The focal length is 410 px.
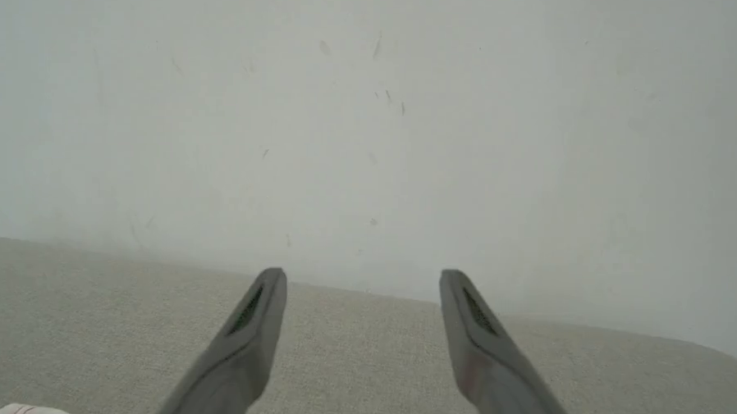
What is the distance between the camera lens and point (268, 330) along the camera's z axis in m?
0.091

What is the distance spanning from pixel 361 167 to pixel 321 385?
0.300m

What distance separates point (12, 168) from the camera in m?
0.650

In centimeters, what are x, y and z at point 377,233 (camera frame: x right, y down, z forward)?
(1.2, 3.7, 56.1)

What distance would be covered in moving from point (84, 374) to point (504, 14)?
1.670 ft

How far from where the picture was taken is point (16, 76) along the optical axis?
58.8cm

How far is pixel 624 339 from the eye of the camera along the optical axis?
1.355 feet

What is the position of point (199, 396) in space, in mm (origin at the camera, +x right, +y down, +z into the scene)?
(-31, 34, 71)

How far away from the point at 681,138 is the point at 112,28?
2.320 feet

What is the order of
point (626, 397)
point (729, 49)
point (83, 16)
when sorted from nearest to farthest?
point (626, 397) < point (729, 49) < point (83, 16)

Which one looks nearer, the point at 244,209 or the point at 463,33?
the point at 463,33

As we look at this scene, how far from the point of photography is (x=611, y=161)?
470 millimetres

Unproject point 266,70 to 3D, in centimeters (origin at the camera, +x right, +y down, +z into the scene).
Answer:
(-12.8, -17.0, 51.3)

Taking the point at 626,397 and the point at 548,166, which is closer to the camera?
the point at 626,397

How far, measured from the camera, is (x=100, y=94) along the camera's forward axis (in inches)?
22.49

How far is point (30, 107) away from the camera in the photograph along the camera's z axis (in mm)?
601

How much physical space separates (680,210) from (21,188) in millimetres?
970

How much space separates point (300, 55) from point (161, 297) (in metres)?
0.318

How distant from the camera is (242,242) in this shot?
2.001 ft

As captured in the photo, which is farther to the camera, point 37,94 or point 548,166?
point 37,94

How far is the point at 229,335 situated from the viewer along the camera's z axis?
0.280 feet

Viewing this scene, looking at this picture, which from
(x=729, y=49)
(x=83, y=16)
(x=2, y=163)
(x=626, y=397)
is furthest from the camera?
(x=2, y=163)

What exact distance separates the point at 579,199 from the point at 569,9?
21.2cm
